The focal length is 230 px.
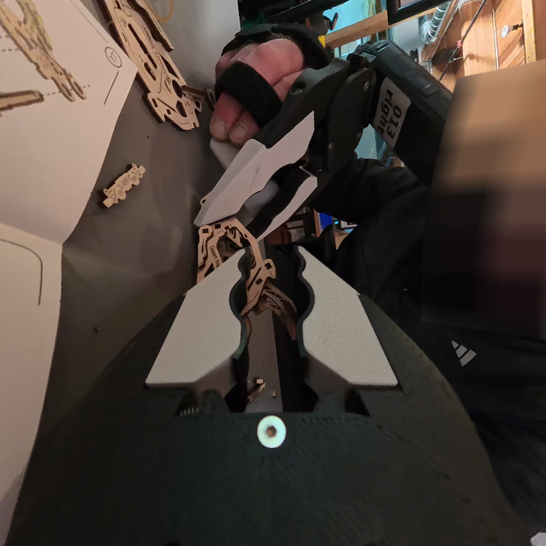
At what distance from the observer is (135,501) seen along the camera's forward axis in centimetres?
4.0

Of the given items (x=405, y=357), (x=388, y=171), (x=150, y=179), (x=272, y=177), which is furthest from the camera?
(x=388, y=171)

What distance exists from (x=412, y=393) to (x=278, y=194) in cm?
16.8

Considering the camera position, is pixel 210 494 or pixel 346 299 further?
pixel 346 299

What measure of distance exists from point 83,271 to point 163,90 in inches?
4.58

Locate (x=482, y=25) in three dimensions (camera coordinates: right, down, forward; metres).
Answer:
(3.253, -3.844, 3.553)

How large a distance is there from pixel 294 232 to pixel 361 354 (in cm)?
190.2

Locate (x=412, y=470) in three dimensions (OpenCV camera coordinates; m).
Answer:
(0.027, 0.038, 0.044)

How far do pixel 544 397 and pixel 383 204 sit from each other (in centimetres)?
31.6

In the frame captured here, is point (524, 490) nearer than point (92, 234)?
No

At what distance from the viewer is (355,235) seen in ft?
1.284

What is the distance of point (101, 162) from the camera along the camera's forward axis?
89 mm

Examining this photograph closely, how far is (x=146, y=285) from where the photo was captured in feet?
0.372

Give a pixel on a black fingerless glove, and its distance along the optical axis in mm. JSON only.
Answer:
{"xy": [251, 88], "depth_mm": 137}

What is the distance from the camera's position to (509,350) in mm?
285

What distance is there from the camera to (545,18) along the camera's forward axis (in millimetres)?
2581

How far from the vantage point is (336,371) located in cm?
6.5

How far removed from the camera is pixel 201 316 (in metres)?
0.084
